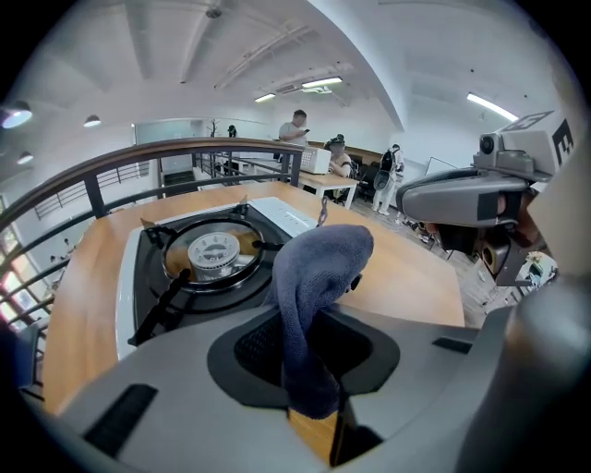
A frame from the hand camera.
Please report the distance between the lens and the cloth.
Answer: I'd estimate 4.0 inches.
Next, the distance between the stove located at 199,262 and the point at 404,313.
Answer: The distance is about 13.6 inches.
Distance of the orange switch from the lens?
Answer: I don't see any orange switch in this image.
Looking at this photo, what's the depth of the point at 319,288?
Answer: Somewhere near 3.7 inches.
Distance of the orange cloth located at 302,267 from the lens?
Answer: I don't see an orange cloth.
